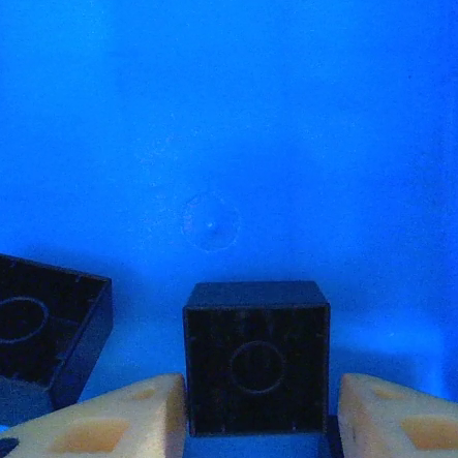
Input: Find the left/right offset of the black brick at column 257, row 348 relative to the tips of the gripper. (Unit: cm)
Output: 0.1 cm to the left
